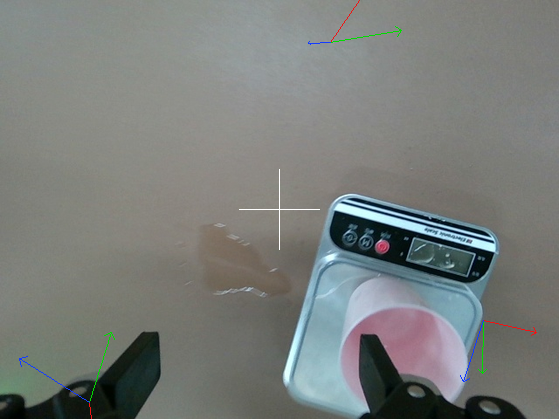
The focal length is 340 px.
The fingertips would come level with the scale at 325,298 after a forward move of 133 mm.
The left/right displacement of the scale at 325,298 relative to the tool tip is 48 mm to the right.
